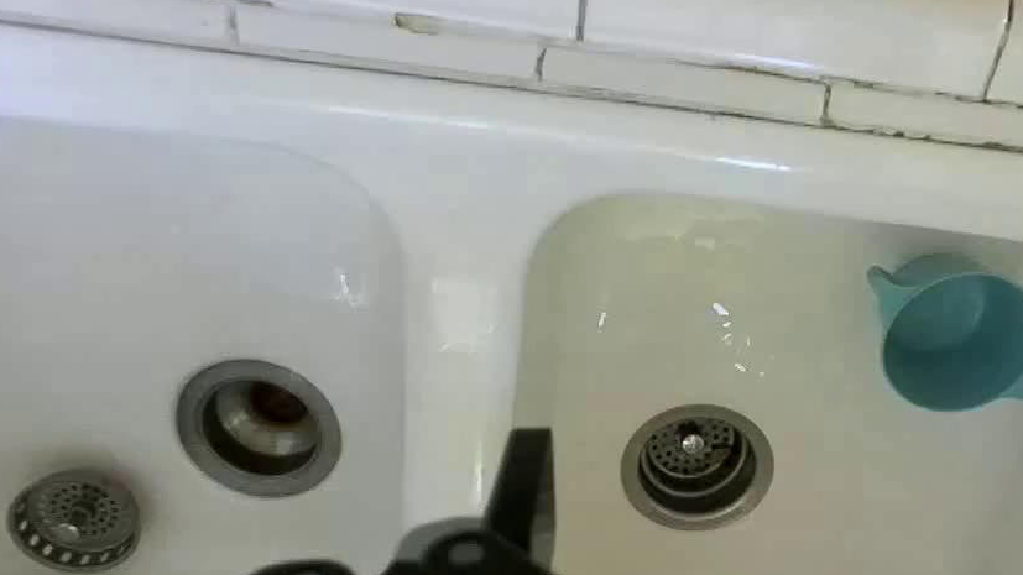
Operator: Which way, left or right, should the one-handled blue cup be dragged across the image to reach the drain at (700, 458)?
A) right
B) left
Robot: B
Operator: With the one-handled blue cup as the fixed target, is the drain moved down or up in the image?
A) down
B) up
Robot: B
Operator: At a 7.4 centimeters opening, is the drain too wide for the gripper fingers?
A) No
B) Yes
Robot: B
